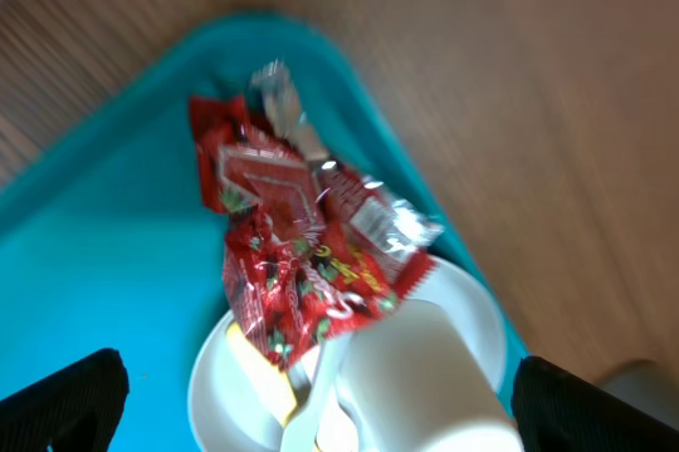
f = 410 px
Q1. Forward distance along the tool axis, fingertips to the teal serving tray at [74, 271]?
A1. about 0.098 metres

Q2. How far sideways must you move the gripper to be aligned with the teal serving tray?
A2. left: 0.120 metres

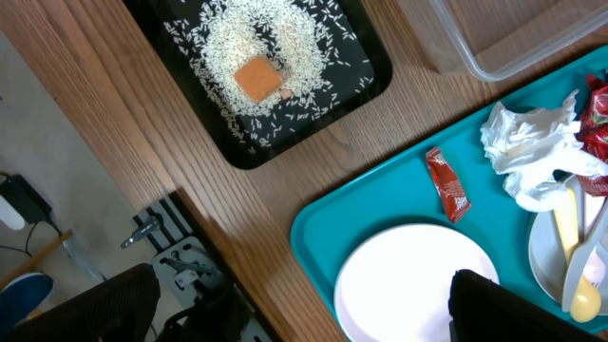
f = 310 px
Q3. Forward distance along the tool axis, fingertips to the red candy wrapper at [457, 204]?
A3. about 0.212 metres

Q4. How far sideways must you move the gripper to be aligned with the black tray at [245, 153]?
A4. left: 0.067 metres

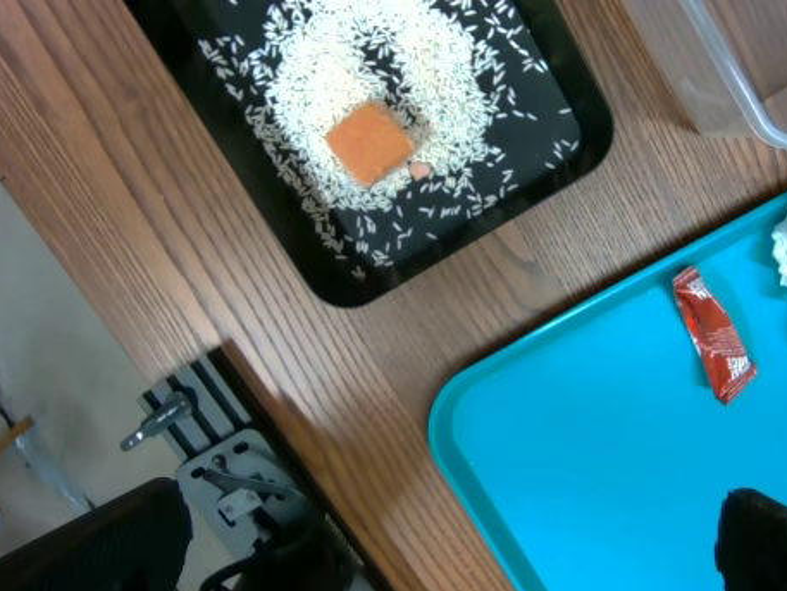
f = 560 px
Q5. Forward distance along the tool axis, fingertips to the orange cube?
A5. about 0.244 metres

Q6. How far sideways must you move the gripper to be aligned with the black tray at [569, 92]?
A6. right: 0.065 metres

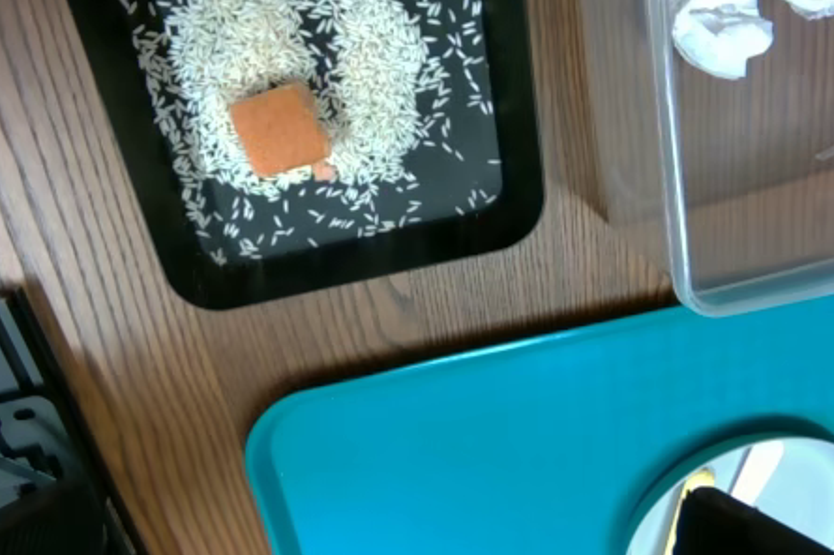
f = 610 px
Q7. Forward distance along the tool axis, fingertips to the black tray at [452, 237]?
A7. about 0.238 metres

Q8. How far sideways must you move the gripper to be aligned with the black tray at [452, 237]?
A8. right: 0.034 metres

